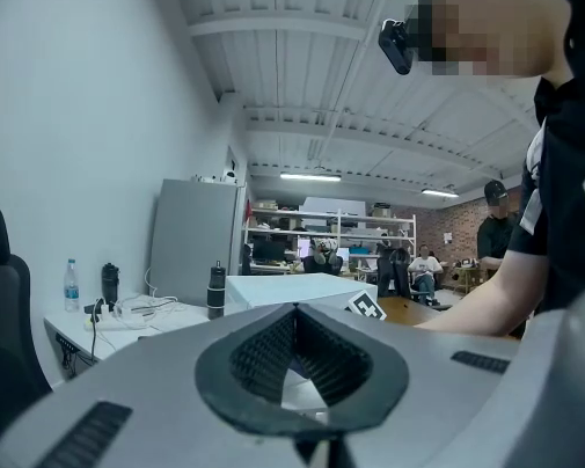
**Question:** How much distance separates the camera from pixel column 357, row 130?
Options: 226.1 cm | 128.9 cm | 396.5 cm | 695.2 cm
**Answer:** 226.1 cm

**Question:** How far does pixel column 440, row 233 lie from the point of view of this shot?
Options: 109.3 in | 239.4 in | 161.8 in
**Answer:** 161.8 in

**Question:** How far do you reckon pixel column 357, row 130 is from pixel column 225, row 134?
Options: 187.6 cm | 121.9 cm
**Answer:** 187.6 cm

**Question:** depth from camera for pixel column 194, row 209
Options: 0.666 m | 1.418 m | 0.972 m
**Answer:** 0.972 m

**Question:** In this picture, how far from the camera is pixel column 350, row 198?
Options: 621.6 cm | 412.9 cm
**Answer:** 412.9 cm

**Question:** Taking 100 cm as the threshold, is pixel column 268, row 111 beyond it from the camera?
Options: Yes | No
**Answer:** Yes

